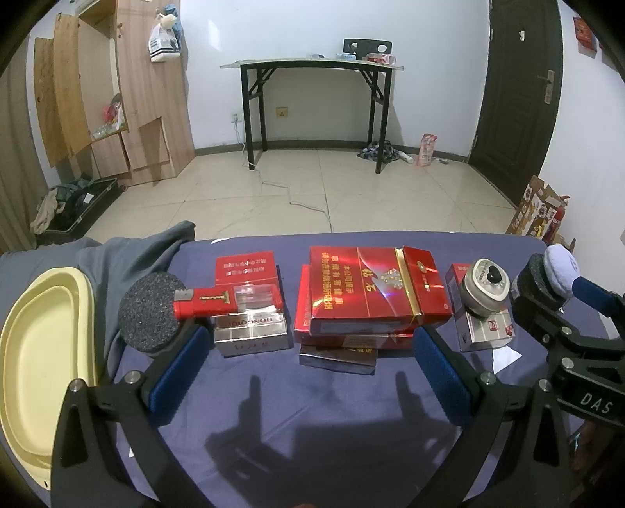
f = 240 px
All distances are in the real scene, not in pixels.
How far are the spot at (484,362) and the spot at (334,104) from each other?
1.94 m.
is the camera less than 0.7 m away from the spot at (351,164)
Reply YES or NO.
NO.
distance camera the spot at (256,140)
1.79 m.
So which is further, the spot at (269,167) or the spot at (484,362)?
The spot at (269,167).
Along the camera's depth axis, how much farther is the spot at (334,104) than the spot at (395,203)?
0.32 m.
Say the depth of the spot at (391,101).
1.56 m.
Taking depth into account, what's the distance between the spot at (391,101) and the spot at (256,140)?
1.18 m.
